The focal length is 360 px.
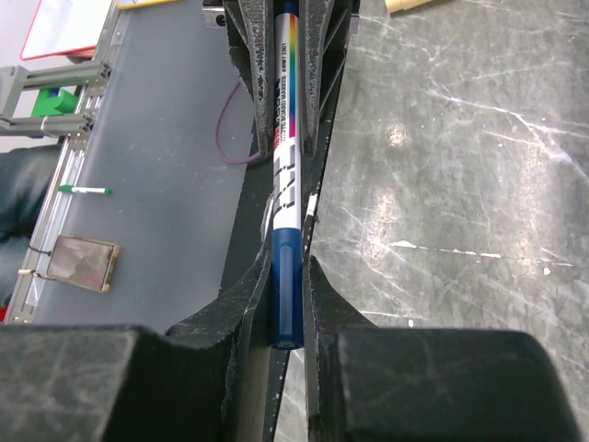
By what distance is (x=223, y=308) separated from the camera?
0.292 ft

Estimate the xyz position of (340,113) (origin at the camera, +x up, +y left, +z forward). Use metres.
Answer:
(0.144, -0.053, 0.493)

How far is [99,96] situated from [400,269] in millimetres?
684

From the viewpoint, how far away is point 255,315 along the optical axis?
0.284 ft

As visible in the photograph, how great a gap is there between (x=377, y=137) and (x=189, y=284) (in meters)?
0.329

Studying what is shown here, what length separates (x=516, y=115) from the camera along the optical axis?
0.401m

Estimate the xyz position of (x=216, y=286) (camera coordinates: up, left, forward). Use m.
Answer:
(-0.093, 0.116, 0.496)

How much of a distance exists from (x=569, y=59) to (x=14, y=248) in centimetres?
103.7

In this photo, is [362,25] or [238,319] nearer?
[238,319]

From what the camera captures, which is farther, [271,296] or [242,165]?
[242,165]

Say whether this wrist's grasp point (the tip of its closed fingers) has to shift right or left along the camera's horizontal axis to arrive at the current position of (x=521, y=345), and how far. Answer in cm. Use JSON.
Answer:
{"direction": "right", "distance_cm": 2.6}

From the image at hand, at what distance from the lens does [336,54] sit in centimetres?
18.1

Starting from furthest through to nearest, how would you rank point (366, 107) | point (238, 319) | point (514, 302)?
point (366, 107) → point (514, 302) → point (238, 319)

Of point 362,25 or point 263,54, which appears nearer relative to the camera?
point 263,54

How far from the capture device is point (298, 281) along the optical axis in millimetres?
125

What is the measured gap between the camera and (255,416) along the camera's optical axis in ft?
0.290

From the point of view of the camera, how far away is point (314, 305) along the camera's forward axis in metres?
0.092

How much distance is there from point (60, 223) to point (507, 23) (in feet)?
2.567

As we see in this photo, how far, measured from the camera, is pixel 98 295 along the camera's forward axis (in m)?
0.585

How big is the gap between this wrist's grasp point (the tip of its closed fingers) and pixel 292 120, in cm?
5.7

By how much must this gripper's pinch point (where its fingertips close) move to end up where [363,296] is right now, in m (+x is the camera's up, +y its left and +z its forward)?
(-0.070, -0.077, 0.268)

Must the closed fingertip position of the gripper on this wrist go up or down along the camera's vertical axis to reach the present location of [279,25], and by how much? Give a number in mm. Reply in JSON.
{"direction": "up", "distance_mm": 98}

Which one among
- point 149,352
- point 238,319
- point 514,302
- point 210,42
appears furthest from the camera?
point 210,42

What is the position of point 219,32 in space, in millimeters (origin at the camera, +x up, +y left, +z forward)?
(327, 144, 630)

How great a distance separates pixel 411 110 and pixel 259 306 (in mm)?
419

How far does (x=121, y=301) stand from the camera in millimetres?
561

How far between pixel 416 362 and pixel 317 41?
0.126 m
